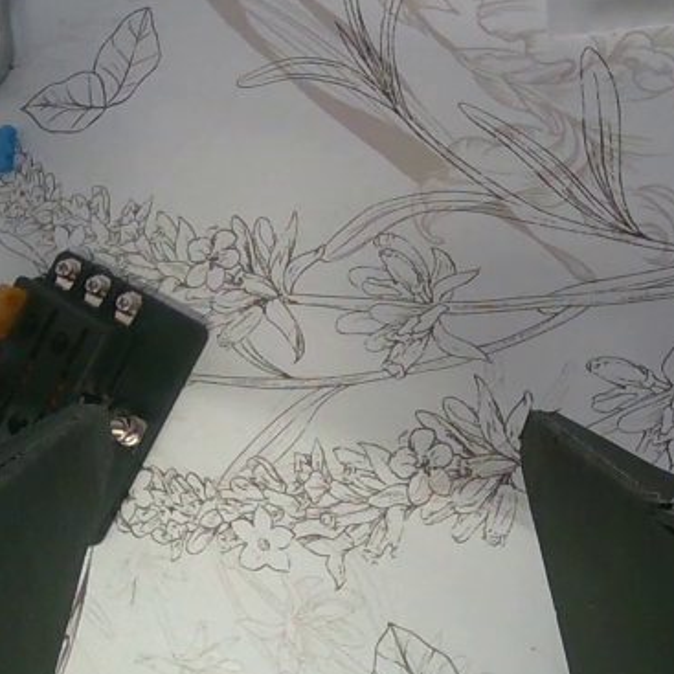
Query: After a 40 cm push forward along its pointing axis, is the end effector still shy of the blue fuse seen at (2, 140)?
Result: no
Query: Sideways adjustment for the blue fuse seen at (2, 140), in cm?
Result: For the blue fuse seen at (2, 140): 12.5 cm to the left.
